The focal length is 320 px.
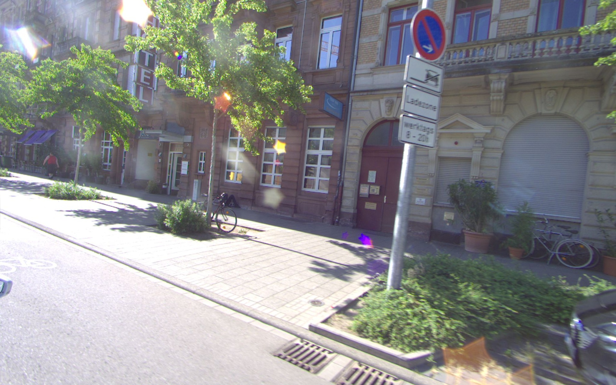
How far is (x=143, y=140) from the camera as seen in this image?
64.5ft

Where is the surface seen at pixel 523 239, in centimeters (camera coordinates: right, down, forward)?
(560, 97, 830)

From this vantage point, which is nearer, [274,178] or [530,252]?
[530,252]

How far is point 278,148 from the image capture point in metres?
14.6

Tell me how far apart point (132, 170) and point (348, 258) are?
1789cm

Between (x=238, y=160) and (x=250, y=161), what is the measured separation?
120cm

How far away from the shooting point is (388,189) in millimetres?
11385

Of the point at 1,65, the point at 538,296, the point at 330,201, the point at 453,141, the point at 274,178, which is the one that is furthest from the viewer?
the point at 1,65

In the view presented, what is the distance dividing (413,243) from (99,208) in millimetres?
10481

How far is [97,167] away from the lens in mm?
20699

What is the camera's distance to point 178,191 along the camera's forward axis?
18450 mm

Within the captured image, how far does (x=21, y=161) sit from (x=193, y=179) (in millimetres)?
24980

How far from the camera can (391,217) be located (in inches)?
445

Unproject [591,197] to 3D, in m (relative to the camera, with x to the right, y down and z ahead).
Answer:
(7.31, -0.09, 8.21)

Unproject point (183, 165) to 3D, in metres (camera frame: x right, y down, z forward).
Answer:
(-6.73, -1.82, 16.95)

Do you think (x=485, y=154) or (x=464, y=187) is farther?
(x=485, y=154)

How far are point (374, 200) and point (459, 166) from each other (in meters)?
3.01

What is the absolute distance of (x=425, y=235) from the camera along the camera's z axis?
10307 mm

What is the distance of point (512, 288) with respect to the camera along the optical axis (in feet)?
15.4

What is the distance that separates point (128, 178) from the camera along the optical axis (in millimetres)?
19753

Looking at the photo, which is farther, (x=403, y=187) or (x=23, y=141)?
(x=23, y=141)

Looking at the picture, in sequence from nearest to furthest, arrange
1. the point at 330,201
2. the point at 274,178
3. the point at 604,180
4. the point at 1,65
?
the point at 604,180, the point at 330,201, the point at 274,178, the point at 1,65

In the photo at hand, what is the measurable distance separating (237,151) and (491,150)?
1076 cm
